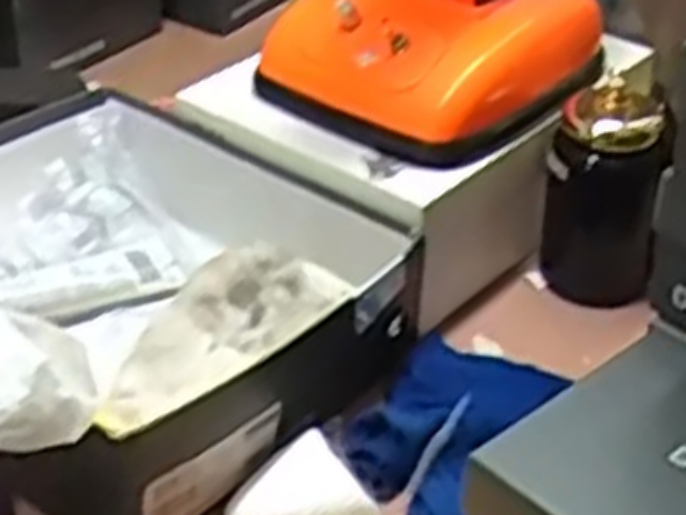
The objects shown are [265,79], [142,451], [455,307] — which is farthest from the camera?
[455,307]

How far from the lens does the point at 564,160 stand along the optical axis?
89.5 cm

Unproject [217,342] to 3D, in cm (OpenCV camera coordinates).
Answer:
(-7.7, 5.2, 84.5)

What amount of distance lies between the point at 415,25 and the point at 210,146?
173 millimetres

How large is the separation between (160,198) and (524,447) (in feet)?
1.342

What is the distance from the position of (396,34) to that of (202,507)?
1.088 feet

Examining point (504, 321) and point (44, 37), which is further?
point (44, 37)

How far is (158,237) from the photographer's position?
3.215 feet

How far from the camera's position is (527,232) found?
3.149 feet

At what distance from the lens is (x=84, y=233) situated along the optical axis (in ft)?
3.134

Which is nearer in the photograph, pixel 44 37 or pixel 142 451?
pixel 142 451

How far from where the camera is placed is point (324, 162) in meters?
0.893

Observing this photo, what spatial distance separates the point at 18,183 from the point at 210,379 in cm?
21.2

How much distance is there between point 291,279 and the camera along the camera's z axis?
0.850 metres

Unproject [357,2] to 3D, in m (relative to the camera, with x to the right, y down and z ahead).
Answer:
(0.010, -0.170, 0.900)

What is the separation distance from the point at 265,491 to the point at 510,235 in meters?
0.297

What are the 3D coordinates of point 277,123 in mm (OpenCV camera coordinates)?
(-45, -91, 924)

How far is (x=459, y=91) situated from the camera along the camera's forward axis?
0.863 meters

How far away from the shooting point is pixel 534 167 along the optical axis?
3.003 ft

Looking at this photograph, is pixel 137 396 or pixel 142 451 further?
pixel 137 396

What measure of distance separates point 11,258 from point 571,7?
0.431 meters

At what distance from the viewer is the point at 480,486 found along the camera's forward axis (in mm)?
683

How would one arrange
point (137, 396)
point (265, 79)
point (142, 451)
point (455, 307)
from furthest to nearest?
point (455, 307), point (265, 79), point (137, 396), point (142, 451)
